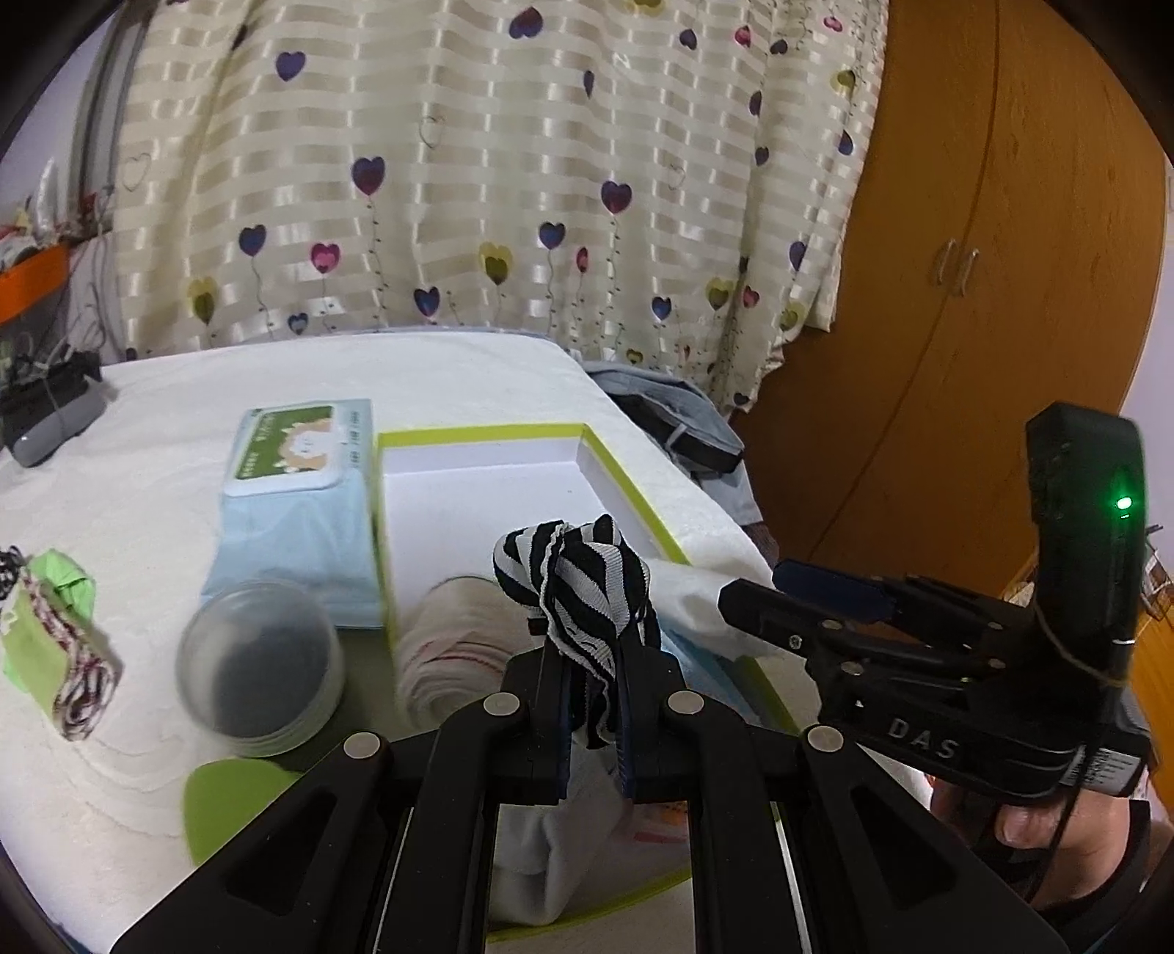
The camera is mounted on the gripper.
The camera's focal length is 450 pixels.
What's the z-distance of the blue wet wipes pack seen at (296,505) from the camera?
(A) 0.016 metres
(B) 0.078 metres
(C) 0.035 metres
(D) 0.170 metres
D
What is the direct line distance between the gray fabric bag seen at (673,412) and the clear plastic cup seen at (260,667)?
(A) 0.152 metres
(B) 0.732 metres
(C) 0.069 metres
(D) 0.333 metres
B
